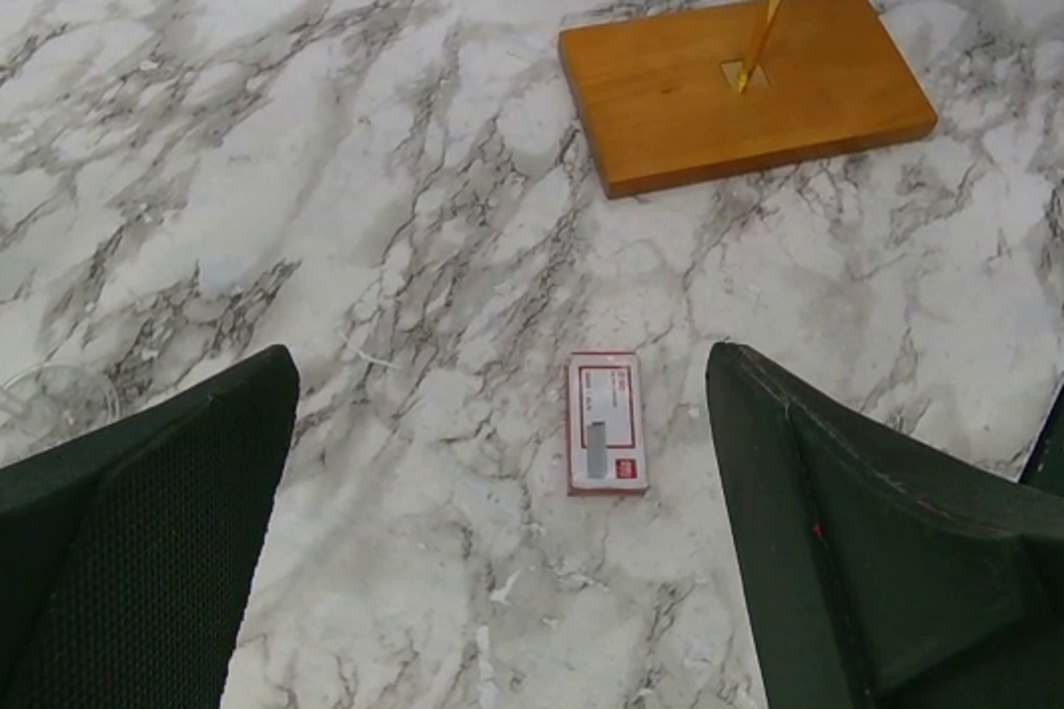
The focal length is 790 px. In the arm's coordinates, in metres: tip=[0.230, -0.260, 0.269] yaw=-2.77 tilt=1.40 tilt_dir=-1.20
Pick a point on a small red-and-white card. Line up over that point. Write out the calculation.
Small red-and-white card: at (606, 433)
Spot straight below the gripper: (509, 574)
Error right in the image ~ 0.047 m
Error up in the image ~ 0.062 m
Image right, in the arm's axes = (cos(yaw), sin(yaw)) = (cos(-2.77), sin(-2.77)) = (-0.932, -0.363)
Image up, in the arm's axes = (-sin(yaw), cos(yaw)) = (0.363, -0.932)
Move = error right * image right + error up * image up = 0.047 * (-0.932, -0.363) + 0.062 * (0.363, -0.932) = (-0.021, -0.075) m
Target = tip + move = (0.230, -0.260) + (-0.021, -0.075) = (0.209, -0.335) m
Distance to move = sqrt((-0.021)**2 + (-0.075)**2) = 0.078 m
Lined up before the move (within 0.02 m)? 0.078 >= 0.02, so no
